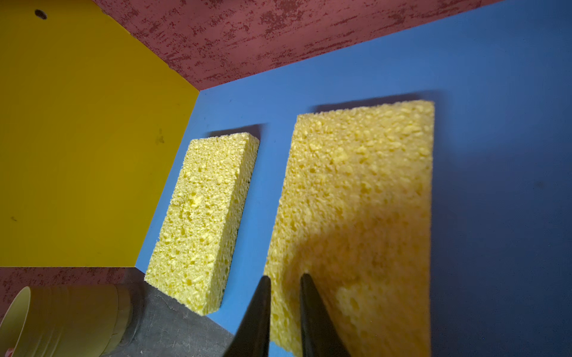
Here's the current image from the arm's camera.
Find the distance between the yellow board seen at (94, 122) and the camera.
17.4 centimetres
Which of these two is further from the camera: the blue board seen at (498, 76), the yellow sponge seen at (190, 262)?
the yellow sponge
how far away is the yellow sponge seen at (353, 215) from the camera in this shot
9.6 centimetres
